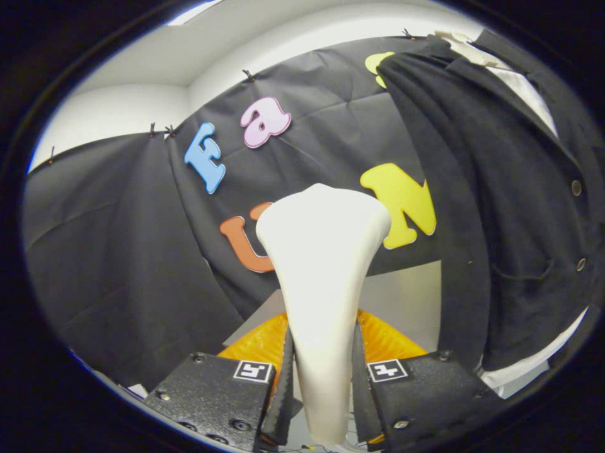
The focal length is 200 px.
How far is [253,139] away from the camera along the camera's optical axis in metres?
0.666

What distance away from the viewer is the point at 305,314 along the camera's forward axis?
0.101 meters

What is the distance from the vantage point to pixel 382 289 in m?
0.394

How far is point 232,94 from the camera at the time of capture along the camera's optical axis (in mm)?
645

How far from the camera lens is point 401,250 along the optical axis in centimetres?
60.8

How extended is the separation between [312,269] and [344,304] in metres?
0.029

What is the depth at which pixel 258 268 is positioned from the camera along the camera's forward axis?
81.6 cm

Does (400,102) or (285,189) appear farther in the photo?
(285,189)

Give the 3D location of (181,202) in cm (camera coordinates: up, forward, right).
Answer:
(13.2, 83.6, -58.3)

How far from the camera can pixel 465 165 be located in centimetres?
14.1

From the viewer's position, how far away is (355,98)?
518 mm

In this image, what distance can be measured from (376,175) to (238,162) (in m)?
0.499

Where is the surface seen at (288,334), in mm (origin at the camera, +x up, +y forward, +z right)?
(-70, 100, -10)

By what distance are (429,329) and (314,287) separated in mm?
249

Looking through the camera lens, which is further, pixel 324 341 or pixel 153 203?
pixel 153 203

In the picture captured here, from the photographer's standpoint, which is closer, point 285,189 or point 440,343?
point 440,343

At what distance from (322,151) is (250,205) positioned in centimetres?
34.3
